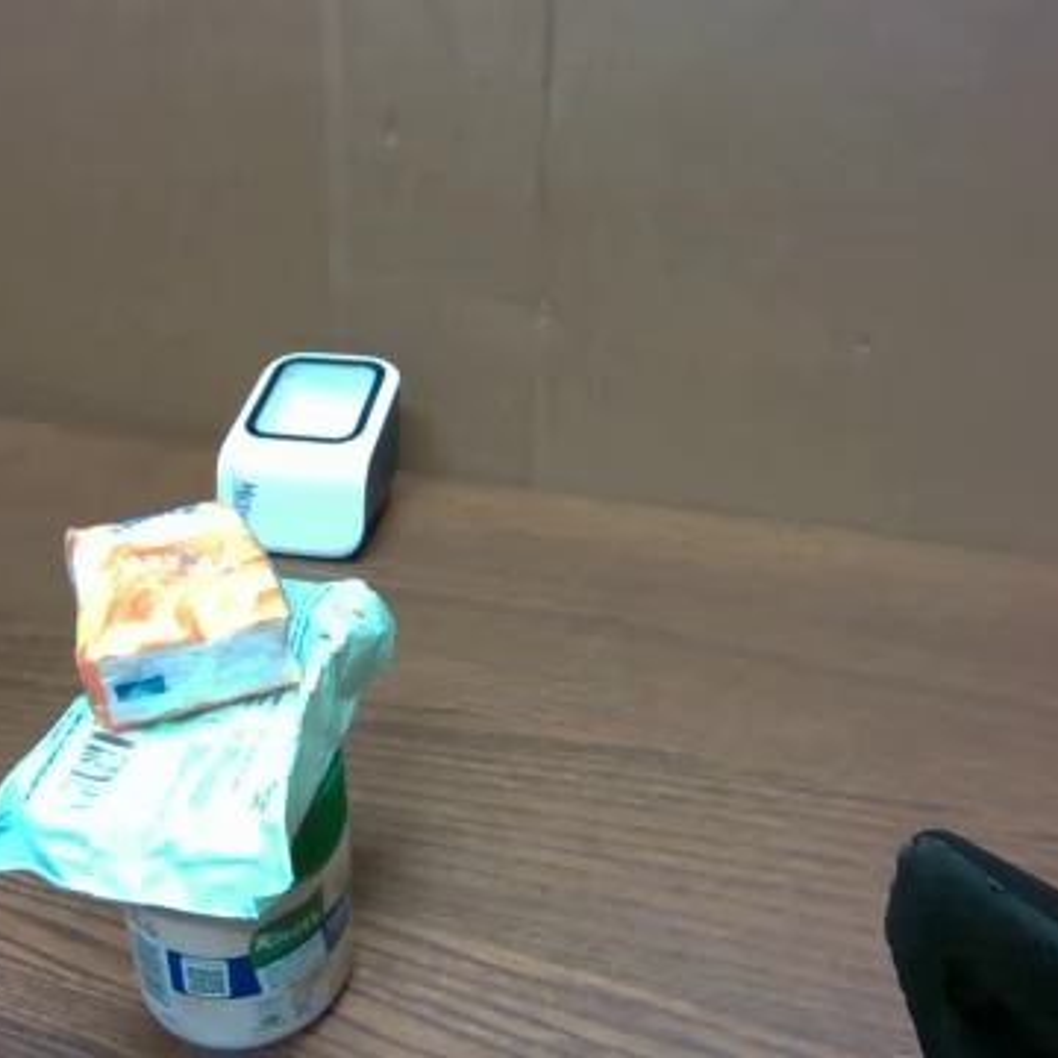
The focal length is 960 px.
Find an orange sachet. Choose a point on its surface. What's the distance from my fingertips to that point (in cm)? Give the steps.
Where the fingertips would meet: at (436, 875), depth ~ 9.5 cm
Orange sachet: at (177, 615), depth ~ 24.4 cm
Forward = object depth - fingertip depth = 24.4 - 9.5 = 14.9 cm
Right of the fingertips ~ -6.6 cm
Down from the fingertips ~ -1.2 cm
Total distance = sqrt(forward**2 + right**2 + down**2) = sqrt(14.9**2 + (-6.6)**2 + (-1.2)**2) = 16.3 cm
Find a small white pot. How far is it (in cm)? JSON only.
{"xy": [245, 941], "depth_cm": 25.1}
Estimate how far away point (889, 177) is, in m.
0.51
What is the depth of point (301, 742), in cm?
24.1
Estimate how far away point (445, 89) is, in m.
0.57
